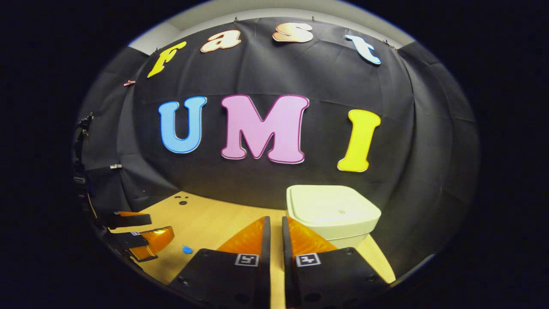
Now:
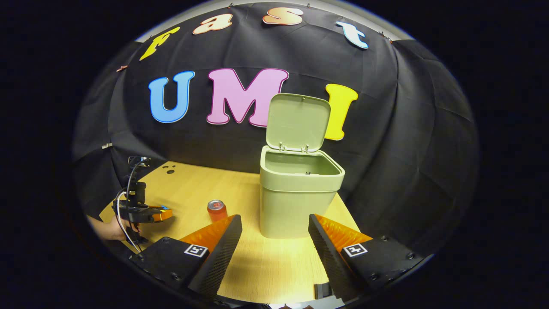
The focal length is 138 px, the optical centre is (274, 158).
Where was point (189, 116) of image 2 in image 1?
[203, 148]
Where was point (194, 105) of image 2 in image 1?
[207, 136]
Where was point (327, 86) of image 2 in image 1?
[350, 112]
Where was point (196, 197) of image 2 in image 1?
[211, 231]
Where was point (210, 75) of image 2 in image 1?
[223, 103]
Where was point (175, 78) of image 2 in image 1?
[186, 103]
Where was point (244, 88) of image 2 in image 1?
[261, 119]
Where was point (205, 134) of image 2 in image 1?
[220, 169]
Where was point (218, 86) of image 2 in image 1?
[233, 116]
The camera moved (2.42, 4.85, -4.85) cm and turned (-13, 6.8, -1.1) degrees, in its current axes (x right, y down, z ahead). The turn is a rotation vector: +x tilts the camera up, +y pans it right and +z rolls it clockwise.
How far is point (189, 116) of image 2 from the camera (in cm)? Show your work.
Same point in image 1: (203, 148)
Lens distortion: too large to triangulate
Depth by eye ≈ 56.1 cm
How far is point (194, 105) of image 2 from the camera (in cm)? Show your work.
Same point in image 1: (207, 136)
Lens distortion: too large to triangulate
Depth by eye ≈ 52.6 cm
